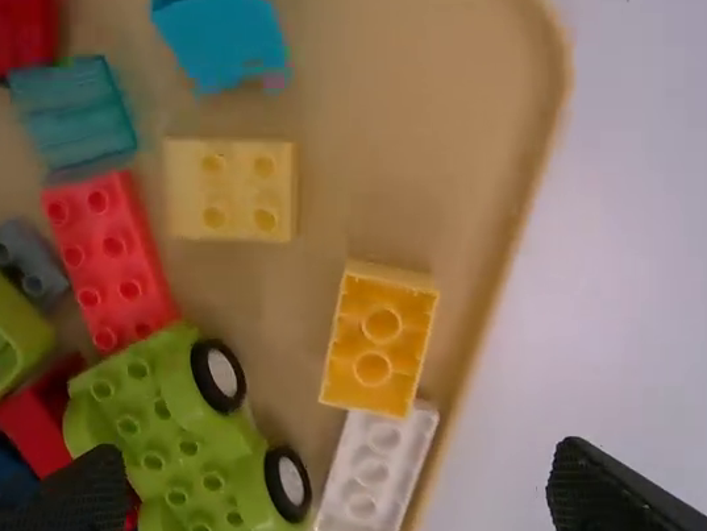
- Before grasping the red block @ (109,258), does the gripper need to go left?
- yes
- how far left-right is the yellow-orange block @ (379,336) relative to the hand
- 1.3 cm right
- Current distance from fingertips to the pale yellow block @ (229,191)?
- 10.1 cm
- Which way to the white block @ (378,477) from the tool tip, left or right?
- right
- How far off is the teal block @ (74,112) from the fingertips in each gripper direction?
- 8.6 cm left; 5.0 cm up; 10.2 cm forward
- In gripper-forward terms, how far away is the yellow-orange block @ (379,336) from the tips?
- 7.6 cm
- Along the line the hand is pointing, how far ahead of the fingertips does the white block @ (378,477) lie?
- 7.3 cm
